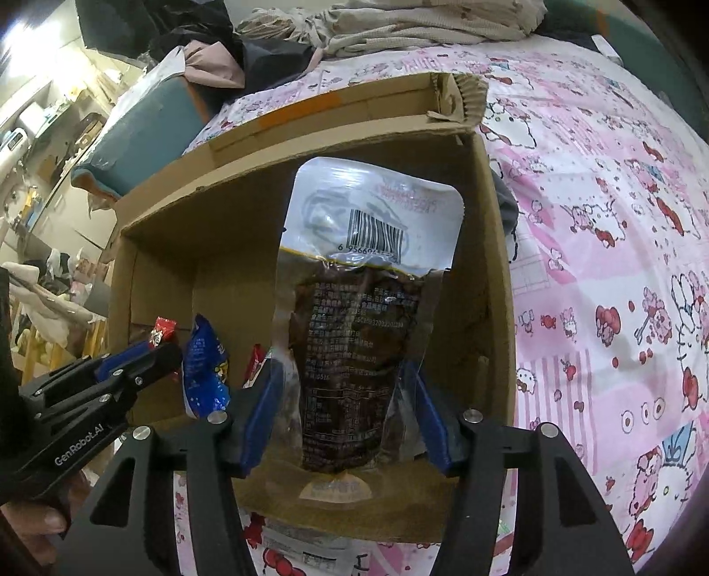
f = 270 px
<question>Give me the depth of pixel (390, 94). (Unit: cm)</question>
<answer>22.2</answer>
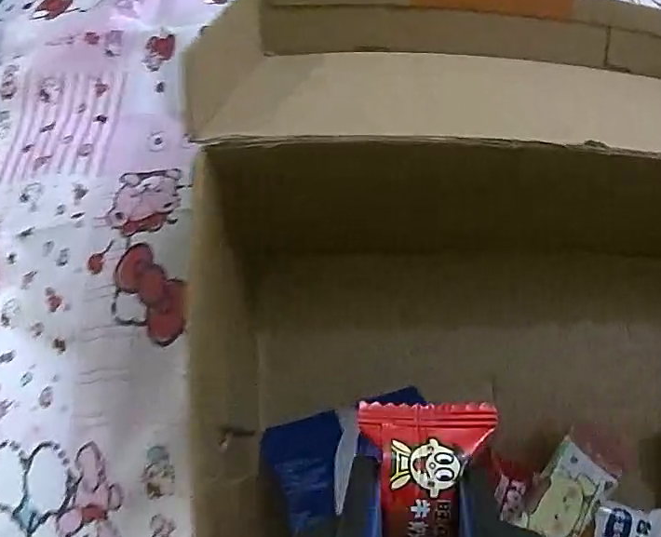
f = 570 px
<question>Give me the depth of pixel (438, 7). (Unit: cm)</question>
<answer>30.8</answer>
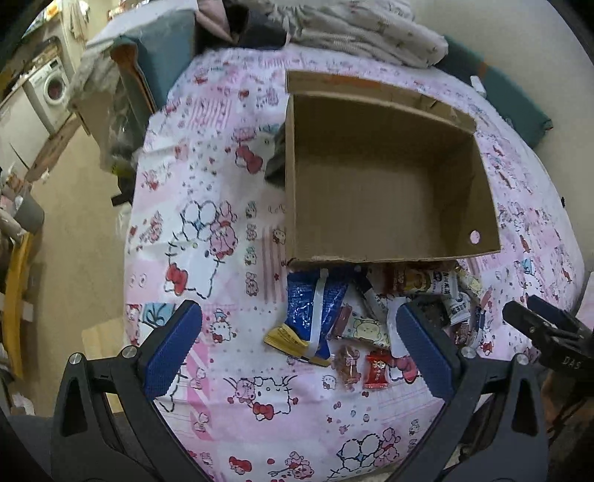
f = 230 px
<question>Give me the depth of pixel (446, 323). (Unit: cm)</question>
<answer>24.2</answer>
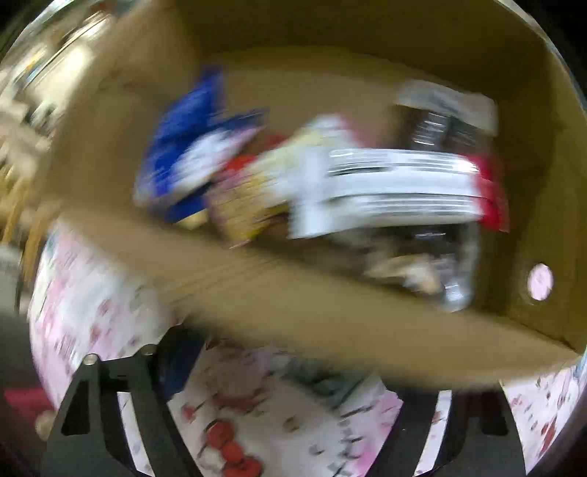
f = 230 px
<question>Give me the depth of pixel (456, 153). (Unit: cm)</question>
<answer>9.3</answer>
